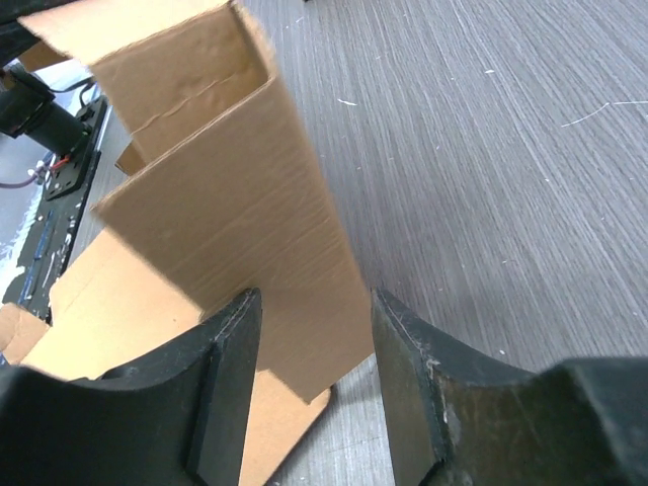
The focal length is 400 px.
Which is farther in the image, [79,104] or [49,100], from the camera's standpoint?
[79,104]

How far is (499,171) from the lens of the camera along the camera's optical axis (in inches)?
10.35

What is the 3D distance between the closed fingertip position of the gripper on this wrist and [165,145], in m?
0.08

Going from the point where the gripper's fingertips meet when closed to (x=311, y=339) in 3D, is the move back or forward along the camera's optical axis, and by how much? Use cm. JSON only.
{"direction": "forward", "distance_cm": 3.7}

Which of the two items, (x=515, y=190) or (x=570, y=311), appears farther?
(x=515, y=190)

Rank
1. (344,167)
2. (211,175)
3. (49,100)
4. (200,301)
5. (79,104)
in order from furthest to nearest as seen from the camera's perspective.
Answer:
(79,104) > (49,100) > (344,167) > (200,301) > (211,175)

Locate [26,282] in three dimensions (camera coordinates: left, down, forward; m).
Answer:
(0.367, 0.045, 0.495)

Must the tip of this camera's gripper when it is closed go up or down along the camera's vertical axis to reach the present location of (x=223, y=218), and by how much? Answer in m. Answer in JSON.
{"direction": "up", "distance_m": 0.027}

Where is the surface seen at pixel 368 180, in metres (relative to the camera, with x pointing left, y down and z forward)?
(-0.039, -0.052, 0.313)

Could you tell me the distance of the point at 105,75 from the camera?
0.457 ft

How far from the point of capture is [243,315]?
0.12 metres

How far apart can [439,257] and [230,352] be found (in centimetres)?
18.6

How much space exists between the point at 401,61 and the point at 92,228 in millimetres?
402

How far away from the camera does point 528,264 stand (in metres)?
0.23

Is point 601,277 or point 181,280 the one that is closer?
point 181,280

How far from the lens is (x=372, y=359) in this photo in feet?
0.81

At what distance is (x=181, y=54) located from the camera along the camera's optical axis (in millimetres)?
145

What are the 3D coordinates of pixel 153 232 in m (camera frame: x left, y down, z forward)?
(0.050, -0.005, 0.119)

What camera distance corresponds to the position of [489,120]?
28.5 cm

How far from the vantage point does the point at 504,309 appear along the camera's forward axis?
0.730 feet

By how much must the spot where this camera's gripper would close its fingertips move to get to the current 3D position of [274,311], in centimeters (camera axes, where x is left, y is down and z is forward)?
(1.6, 0.8, 1.4)

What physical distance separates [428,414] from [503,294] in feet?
0.58

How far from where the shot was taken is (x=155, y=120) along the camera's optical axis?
15.3 centimetres

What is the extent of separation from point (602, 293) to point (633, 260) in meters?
0.02

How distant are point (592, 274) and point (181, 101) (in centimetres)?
21.9

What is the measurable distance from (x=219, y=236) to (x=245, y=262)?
0.02 m

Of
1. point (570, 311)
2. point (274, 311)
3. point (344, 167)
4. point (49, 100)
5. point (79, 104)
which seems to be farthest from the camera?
point (79, 104)
